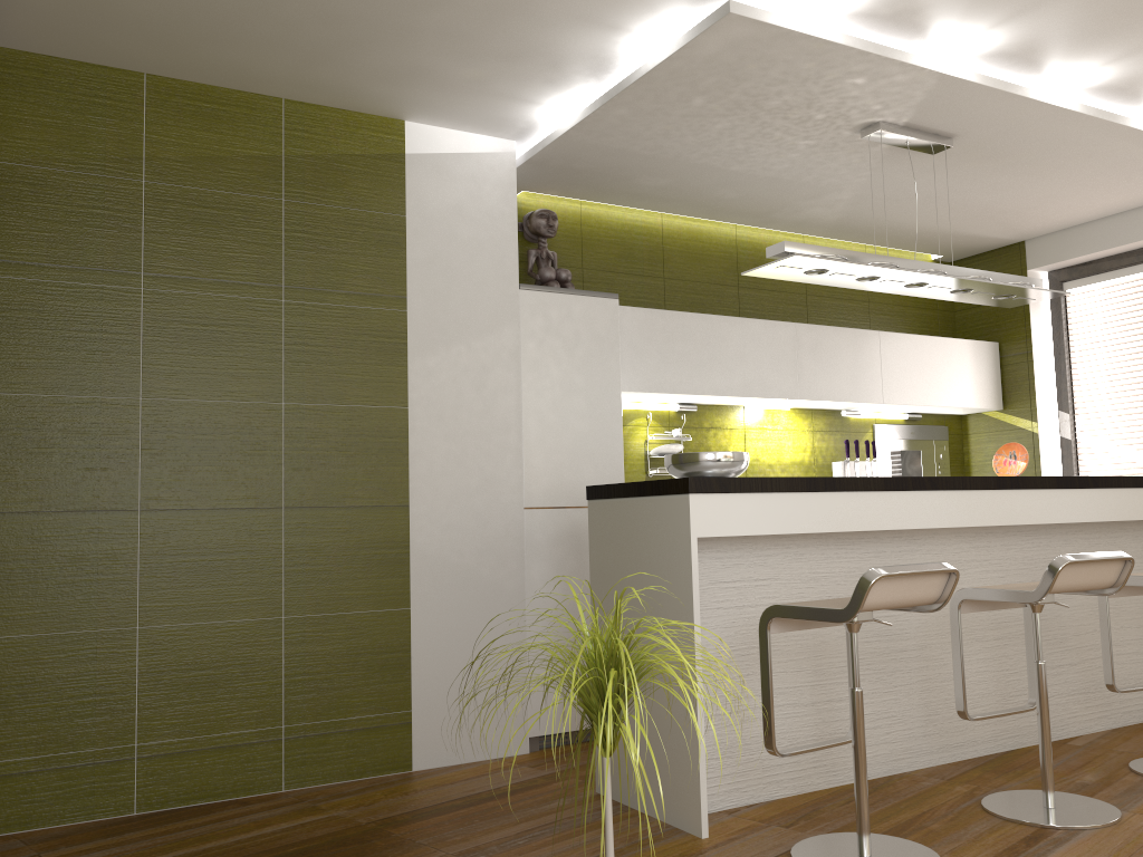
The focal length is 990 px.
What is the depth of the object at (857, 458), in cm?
585.9
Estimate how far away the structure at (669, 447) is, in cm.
533.0
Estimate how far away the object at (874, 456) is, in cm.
592.8
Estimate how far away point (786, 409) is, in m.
5.751
